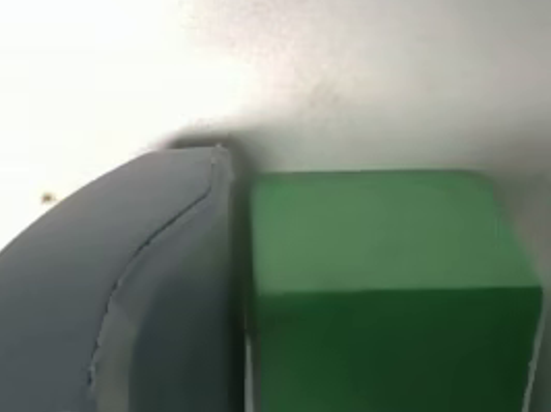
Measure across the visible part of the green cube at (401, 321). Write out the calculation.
Real span ≈ 3.9 cm
Edges: (256, 325), (539, 318)
Apparent span = √((539 - 256)² + (325 - 318)²) = 283 px
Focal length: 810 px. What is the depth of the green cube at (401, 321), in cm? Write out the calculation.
Depth = focal length × real span / apparent span = 810 × 3.9 / 283 = 11.2 cm
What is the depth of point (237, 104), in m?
0.139
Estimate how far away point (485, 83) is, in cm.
13.7
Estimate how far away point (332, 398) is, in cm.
11.8
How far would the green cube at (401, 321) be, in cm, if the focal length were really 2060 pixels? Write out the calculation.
Depth = focal length × real span / apparent span = 2060 × 3.9 / 283 = 28.4 cm
